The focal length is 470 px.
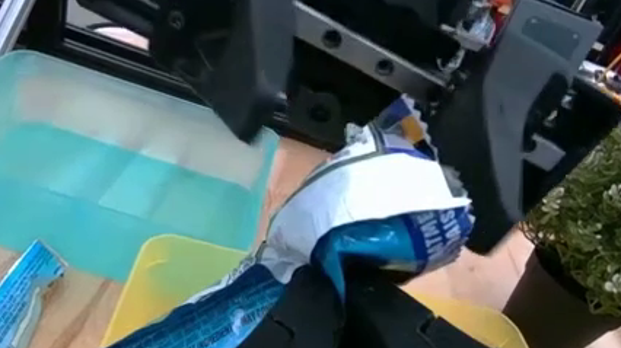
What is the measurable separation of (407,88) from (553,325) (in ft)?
1.066

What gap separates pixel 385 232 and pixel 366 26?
0.085 m

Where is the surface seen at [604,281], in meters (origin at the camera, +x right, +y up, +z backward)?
(0.191, -0.070, -0.312)

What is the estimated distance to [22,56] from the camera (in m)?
0.413

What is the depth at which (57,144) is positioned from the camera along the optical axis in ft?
1.415

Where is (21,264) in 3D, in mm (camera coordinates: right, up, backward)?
(-171, -53, -268)

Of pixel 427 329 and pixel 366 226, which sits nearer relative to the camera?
pixel 427 329

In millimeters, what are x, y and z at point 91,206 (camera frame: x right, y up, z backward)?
(-137, -20, -288)

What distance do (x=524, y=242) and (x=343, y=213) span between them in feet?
1.782

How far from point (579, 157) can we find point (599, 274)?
195 mm

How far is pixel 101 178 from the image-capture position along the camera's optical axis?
0.414 m

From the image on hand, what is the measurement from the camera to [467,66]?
0.469 ft

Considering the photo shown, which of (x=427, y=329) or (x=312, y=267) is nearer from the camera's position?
(x=427, y=329)

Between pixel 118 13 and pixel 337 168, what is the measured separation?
0.300 ft

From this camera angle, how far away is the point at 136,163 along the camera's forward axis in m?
0.449

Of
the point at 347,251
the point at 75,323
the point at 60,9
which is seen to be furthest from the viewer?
the point at 60,9

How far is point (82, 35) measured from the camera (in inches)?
23.88

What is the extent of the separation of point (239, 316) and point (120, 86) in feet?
1.273

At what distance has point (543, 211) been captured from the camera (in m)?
0.355

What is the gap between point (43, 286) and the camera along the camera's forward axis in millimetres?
278

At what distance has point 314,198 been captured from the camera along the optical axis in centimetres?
9.9

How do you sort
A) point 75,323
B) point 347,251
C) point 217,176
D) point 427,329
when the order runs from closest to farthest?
point 427,329
point 347,251
point 75,323
point 217,176

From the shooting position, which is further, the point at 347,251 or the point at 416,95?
the point at 416,95
